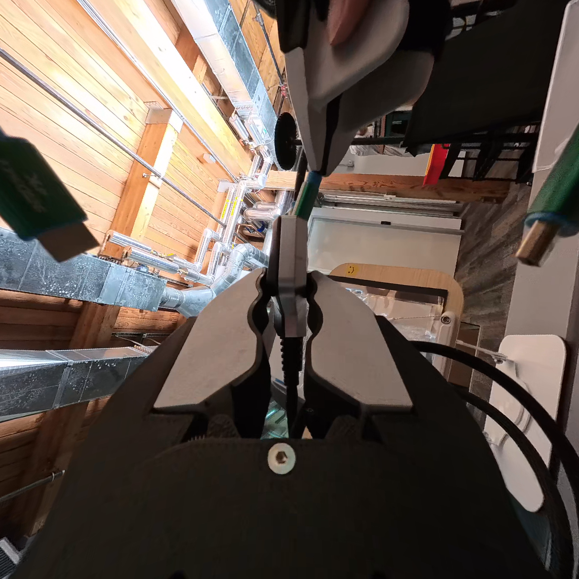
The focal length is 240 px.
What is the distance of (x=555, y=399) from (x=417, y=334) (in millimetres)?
166

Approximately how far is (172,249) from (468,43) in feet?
10.059

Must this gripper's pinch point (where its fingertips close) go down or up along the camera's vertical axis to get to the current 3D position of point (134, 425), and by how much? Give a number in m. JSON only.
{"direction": "down", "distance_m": 0.042}

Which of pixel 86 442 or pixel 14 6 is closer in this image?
pixel 86 442

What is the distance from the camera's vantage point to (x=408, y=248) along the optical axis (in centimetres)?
391.3

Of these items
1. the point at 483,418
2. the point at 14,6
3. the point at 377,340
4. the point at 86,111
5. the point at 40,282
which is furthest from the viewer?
the point at 86,111

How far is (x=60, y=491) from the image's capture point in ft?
0.161

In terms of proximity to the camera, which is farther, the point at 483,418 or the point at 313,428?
the point at 483,418

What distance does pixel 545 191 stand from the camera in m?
0.070

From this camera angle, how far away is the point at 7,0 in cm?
152.6

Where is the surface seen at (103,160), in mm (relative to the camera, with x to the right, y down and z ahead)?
(-1665, -1154, 2175)

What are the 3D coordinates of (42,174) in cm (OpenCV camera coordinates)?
(-8.2, -3.8, 8.0)

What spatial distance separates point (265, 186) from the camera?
3316mm

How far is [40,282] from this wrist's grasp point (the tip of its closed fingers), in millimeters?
1988

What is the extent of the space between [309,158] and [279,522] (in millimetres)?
158

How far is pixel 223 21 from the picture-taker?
2008mm

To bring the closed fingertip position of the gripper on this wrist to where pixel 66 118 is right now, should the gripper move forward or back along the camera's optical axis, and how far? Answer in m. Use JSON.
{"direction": "forward", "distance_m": 1.743}

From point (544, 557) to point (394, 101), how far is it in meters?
0.484

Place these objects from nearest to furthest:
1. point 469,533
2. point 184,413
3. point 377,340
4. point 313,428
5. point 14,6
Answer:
point 469,533, point 184,413, point 377,340, point 313,428, point 14,6

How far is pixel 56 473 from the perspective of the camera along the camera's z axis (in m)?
1.917

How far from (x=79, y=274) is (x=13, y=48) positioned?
151.9 cm

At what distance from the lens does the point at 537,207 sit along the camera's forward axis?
0.072 m

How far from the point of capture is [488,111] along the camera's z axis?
2.219 feet

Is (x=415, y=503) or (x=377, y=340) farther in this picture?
(x=377, y=340)

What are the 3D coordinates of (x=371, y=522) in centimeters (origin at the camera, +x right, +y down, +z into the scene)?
(1.4, 4.0, 4.2)

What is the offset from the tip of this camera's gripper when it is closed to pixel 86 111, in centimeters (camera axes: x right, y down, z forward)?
(-166.1, -145.2, 184.6)

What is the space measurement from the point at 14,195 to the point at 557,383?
1.641ft
